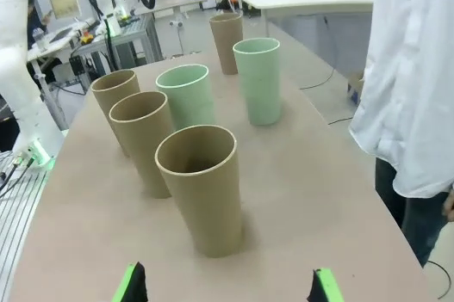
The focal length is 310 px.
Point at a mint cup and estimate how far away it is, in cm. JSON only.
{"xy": [257, 57], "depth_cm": 51.0}
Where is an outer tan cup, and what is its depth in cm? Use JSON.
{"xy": [125, 84], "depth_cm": 51.4}
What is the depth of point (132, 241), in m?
0.45
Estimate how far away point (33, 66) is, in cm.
220.1
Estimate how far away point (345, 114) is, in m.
2.18
